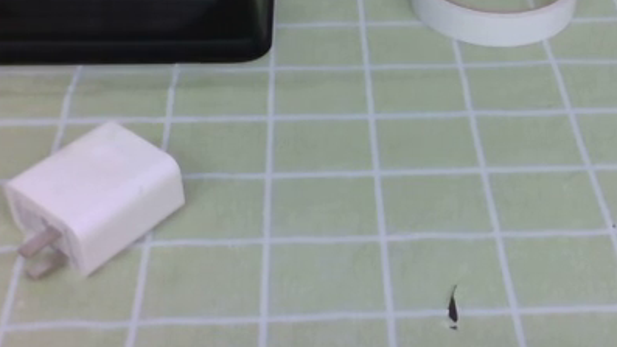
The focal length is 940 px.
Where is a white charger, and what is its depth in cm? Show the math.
Pixel: (83, 204)
Edge pixels: (23, 243), (165, 154)
Apparent size = sqrt((165 - 23)^2 + (243 - 154)^2) = 168 px
Real size: about 6.4 cm
Distance from the camera = focal length * real size / apparent size = 940 * 6.4 / 168 = 35.8 cm
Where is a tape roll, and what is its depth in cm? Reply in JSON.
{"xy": [456, 21], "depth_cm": 50.0}
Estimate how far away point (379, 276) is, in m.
0.379
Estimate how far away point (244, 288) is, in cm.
37.1
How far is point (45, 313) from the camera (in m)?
0.358
